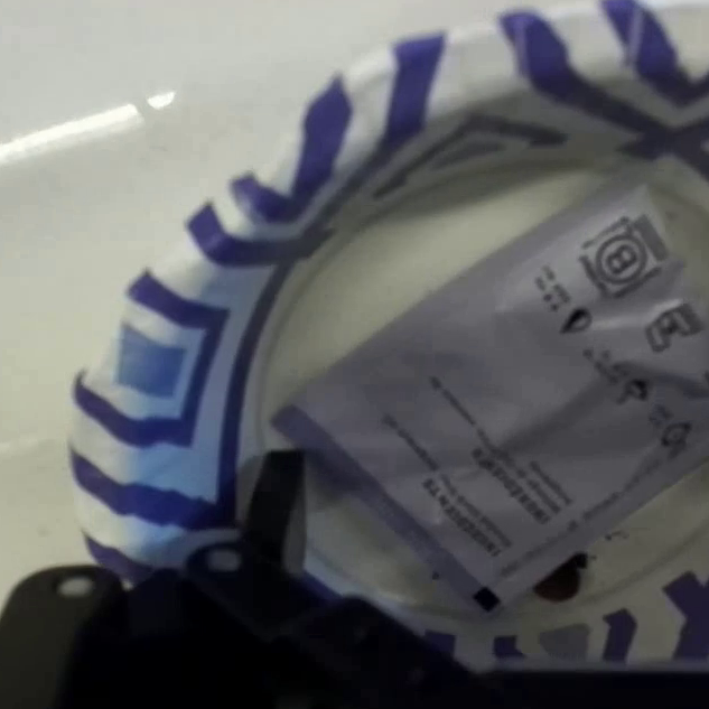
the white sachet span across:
70 millimeters
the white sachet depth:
149 millimeters
